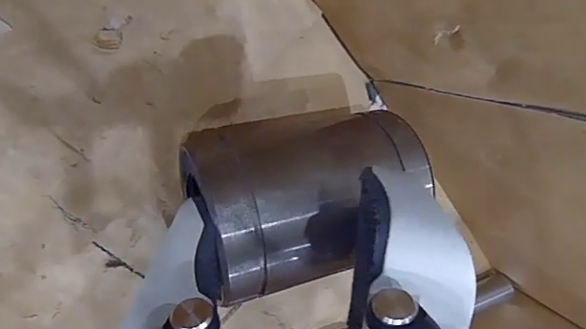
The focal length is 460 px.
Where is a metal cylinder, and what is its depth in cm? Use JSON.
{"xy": [275, 184], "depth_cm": 13.1}
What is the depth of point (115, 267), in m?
0.154
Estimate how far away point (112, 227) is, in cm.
15.0
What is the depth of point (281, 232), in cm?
13.0
